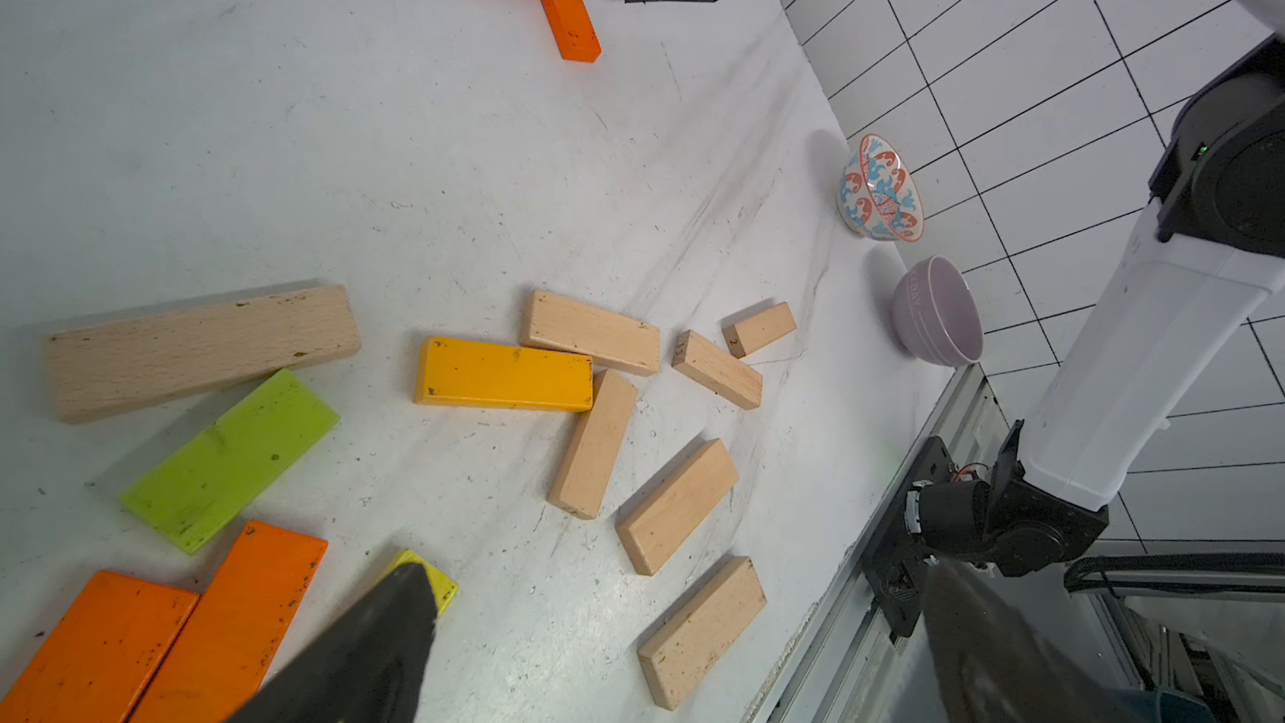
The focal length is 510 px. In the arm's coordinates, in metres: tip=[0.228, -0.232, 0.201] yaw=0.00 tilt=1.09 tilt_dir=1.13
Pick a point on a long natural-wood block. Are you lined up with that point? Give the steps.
Long natural-wood block: at (135, 363)
Spot straight below the gripper: (397, 576)
Offset right in the picture ≈ -0.104 m
Offset up in the picture ≈ 0.064 m
Picture right, in the arm's axes = (cos(yaw), sin(yaw)) = (cos(0.00), sin(0.00)) = (1.000, 0.000)
Picture up, in the arm's axes = (-sin(yaw), cos(yaw)) = (0.000, 1.000)
Move = offset right × picture right + offset up × picture up = -0.104 × (1.000, 0.000) + 0.064 × (0.000, 1.000) = (-0.104, 0.064) m
Target = tip + move = (0.228, -0.232) + (-0.104, 0.064) = (0.124, -0.168) m
Length of the move = √((-0.104)² + 0.064²) = 0.122 m
Lined up (within 0.02 m)? 0.122 ≥ 0.02, so no
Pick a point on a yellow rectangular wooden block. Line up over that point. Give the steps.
Yellow rectangular wooden block: at (470, 373)
Spot straight below the gripper: (397, 576)
Offset right in the picture ≈ 0.012 m
Offset up in the picture ≈ 0.083 m
Picture right, in the arm's axes = (cos(yaw), sin(yaw)) = (cos(0.00), sin(0.00)) = (1.000, 0.000)
Picture up, in the arm's axes = (-sin(yaw), cos(yaw)) = (0.000, 1.000)
Move = offset right × picture right + offset up × picture up = 0.012 × (1.000, 0.000) + 0.083 × (0.000, 1.000) = (0.012, 0.083) m
Target = tip + move = (0.228, -0.232) + (0.012, 0.083) = (0.240, -0.149) m
Length of the move = √(0.012² + 0.083²) = 0.084 m
Already lined up (within 0.02 m)? 0.084 ≥ 0.02, so no
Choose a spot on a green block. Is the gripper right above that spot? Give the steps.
Green block: at (211, 477)
Spot straight below the gripper: (397, 576)
Offset right in the picture ≈ -0.073 m
Offset up in the picture ≈ 0.031 m
Picture right, in the arm's axes = (cos(yaw), sin(yaw)) = (cos(0.00), sin(0.00)) = (1.000, 0.000)
Picture up, in the arm's axes = (-sin(yaw), cos(yaw)) = (0.000, 1.000)
Move = offset right × picture right + offset up × picture up = -0.073 × (1.000, 0.000) + 0.031 × (0.000, 1.000) = (-0.073, 0.031) m
Target = tip + move = (0.228, -0.232) + (-0.073, 0.031) = (0.155, -0.201) m
Length of the move = √((-0.073)² + 0.031²) = 0.079 m
Lined up (within 0.02 m)? 0.079 ≥ 0.02, so no
